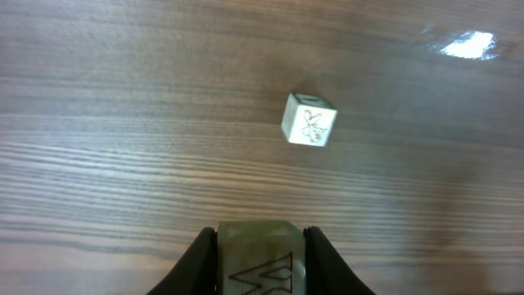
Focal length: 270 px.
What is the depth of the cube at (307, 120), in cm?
20.4
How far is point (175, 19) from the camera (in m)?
0.177
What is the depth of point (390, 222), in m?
0.299
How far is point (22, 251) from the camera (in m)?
0.259
